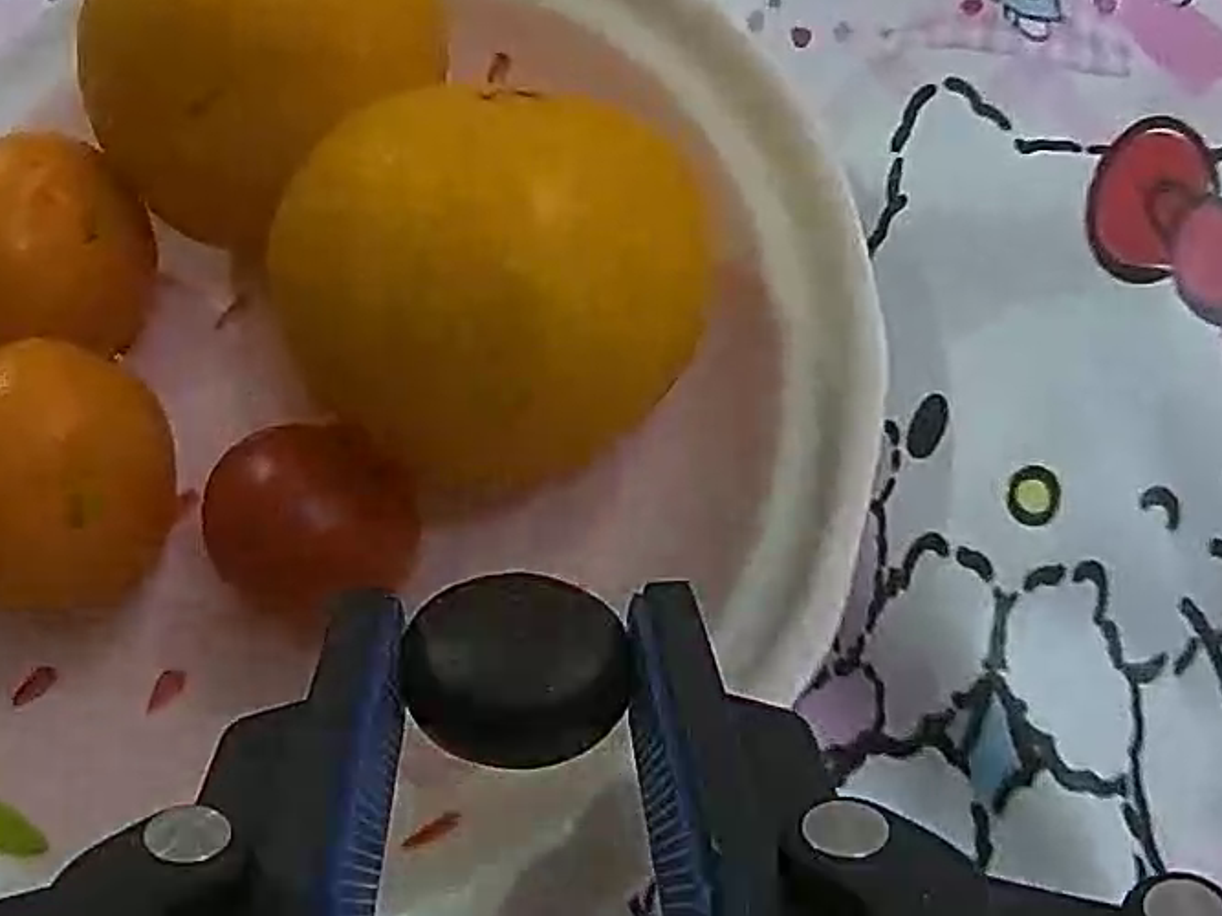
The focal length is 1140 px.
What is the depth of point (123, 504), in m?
0.161
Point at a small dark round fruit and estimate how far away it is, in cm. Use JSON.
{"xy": [512, 686], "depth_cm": 11.0}
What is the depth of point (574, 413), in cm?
14.3
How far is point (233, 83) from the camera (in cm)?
16.7
